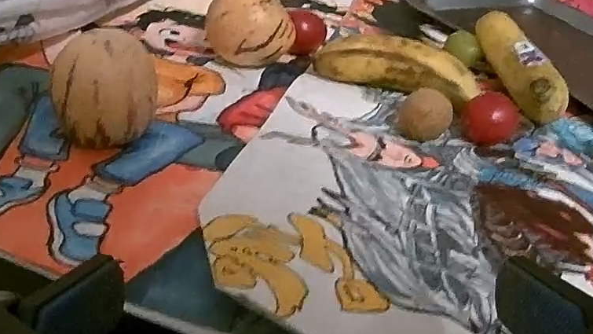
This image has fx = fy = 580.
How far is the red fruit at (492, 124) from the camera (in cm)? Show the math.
True span ≈ 2.8 cm
Opposite edges: (477, 96), (502, 141)
Span in the image = √((502 - 477)² + (141 - 96)²) = 51 px
Distance from the camera = focal length × true span / span in the image = 580 × 2.8 / 51 = 31.8 cm
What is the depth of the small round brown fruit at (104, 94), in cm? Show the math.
True span ≈ 5.1 cm
Opposite edges: (104, 28), (104, 148)
Span in the image = 148 - 28 = 120 px
Distance from the camera = focal length × true span / span in the image = 580 × 5.1 / 120 = 24.6 cm
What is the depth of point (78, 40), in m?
0.24
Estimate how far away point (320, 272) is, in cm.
19.1
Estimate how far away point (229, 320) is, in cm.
17.7
